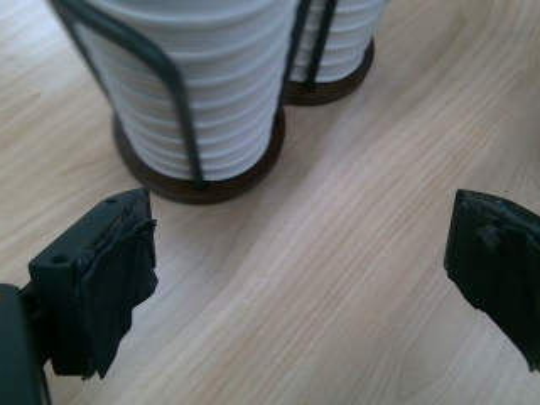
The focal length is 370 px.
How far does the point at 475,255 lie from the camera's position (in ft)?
0.296

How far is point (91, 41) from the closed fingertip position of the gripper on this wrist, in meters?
0.092

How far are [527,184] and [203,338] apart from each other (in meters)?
0.236

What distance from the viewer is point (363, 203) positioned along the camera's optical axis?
0.762 ft

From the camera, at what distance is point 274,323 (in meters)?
0.198

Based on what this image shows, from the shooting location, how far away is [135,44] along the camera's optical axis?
10.1 centimetres

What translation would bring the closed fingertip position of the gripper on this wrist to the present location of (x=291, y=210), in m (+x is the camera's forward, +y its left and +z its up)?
(0.113, -0.005, -0.003)

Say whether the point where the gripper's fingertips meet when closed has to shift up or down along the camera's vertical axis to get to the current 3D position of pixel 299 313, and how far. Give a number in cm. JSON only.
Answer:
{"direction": "down", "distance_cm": 5.9}

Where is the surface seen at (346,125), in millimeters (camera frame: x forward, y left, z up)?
(253, -53, 53)

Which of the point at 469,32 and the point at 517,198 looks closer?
the point at 517,198

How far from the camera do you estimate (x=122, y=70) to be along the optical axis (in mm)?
131

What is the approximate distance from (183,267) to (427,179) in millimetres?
167

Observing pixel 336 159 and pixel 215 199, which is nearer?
pixel 215 199

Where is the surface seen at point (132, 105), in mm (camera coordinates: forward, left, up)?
(152, 57, 41)

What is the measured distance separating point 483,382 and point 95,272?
0.216m

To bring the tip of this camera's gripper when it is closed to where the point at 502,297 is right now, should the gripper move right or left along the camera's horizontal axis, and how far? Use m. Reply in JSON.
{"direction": "right", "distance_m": 0.044}

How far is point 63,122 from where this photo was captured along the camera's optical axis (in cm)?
22.9

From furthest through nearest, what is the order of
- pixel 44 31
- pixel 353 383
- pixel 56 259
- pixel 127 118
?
pixel 44 31 → pixel 353 383 → pixel 127 118 → pixel 56 259

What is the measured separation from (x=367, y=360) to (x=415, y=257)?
0.068m

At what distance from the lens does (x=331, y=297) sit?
207mm

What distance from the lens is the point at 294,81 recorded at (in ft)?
0.804

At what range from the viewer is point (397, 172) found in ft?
0.799

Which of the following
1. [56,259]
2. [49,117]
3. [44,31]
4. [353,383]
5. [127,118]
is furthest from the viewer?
[44,31]

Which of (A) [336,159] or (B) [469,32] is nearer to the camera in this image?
(A) [336,159]

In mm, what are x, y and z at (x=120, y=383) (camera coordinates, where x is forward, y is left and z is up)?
(178, 74, -90)

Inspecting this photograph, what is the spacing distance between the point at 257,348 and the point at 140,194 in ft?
0.426

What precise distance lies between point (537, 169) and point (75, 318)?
299 mm
